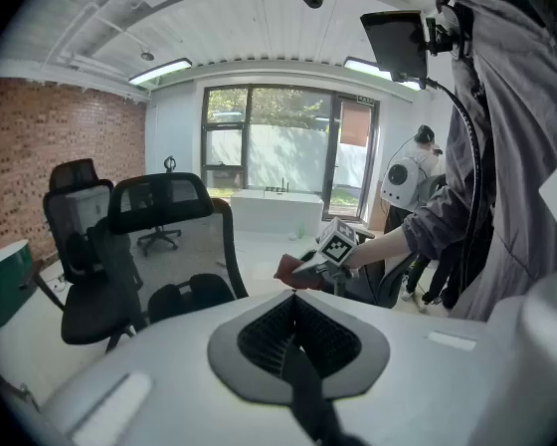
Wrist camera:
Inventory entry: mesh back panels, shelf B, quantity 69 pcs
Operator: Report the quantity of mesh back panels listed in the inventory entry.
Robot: The entry lists 69 pcs of mesh back panels.
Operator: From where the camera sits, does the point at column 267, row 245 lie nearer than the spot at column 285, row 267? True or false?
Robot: False
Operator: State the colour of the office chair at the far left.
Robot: The office chair at the far left is black.
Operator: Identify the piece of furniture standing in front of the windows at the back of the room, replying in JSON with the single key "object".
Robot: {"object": "table"}
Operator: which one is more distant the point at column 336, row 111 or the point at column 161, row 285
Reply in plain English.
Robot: The more distant is the point at column 336, row 111.
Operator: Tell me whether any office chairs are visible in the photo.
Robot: Yes, there are.
